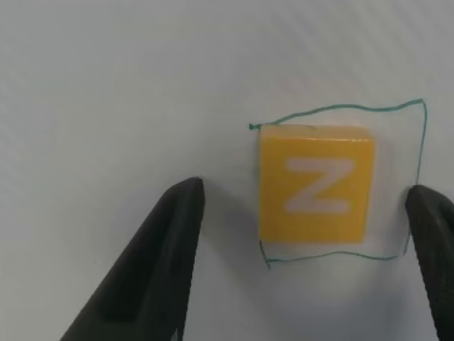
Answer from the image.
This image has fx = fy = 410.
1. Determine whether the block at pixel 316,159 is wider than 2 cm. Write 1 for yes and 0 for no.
1
